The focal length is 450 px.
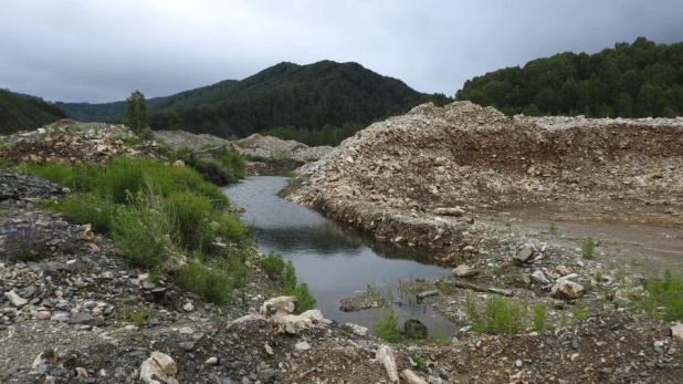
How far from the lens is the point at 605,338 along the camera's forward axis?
447 cm

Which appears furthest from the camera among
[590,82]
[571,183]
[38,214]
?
[590,82]

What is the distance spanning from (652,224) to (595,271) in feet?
19.0

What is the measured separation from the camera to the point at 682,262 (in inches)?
320

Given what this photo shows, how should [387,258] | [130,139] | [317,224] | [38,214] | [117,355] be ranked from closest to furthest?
[117,355], [38,214], [387,258], [317,224], [130,139]

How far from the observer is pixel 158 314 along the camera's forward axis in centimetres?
511

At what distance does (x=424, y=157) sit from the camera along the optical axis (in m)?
18.3

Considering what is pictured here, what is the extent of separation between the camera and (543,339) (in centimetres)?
478

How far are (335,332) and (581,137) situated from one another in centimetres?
1850

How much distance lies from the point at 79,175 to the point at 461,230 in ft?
31.0

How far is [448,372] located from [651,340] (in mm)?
1951

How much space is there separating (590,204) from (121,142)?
59.9 feet

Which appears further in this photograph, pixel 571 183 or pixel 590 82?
pixel 590 82

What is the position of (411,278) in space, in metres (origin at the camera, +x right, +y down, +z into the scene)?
(1.35, 1.66, 8.62)

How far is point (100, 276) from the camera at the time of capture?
5625mm

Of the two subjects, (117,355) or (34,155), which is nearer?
(117,355)

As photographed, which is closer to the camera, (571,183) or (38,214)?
(38,214)

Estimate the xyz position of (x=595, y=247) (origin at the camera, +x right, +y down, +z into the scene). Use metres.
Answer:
(5.09, 1.11, 9.00)

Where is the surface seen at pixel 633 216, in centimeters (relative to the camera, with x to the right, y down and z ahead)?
(828, 69, 1271)

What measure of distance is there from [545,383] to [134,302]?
4.51m

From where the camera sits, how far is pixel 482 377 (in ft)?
14.7

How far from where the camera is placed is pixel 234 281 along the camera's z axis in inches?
281

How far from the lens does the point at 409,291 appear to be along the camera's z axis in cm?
790
